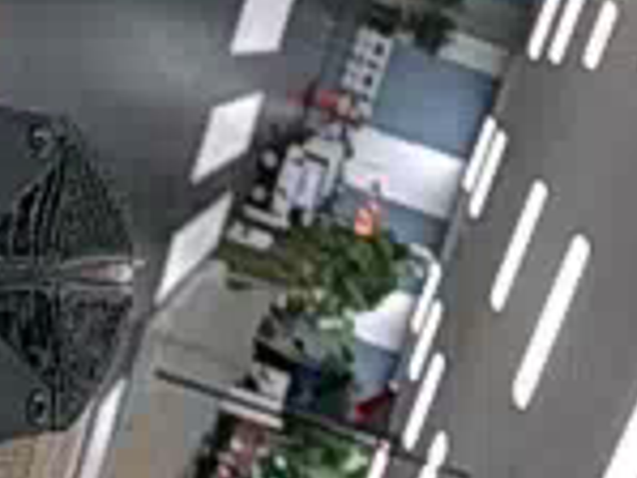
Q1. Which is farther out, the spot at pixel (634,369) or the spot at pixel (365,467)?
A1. The spot at pixel (365,467) is further.

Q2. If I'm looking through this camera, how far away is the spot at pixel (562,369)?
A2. Somewhere near 5.57 m.

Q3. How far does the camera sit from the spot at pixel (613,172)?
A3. Around 6.02 m.

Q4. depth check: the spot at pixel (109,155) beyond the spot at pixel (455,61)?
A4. no

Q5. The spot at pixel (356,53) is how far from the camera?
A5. That's 13.50 m.

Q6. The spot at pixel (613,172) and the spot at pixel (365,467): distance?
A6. 7.83 m

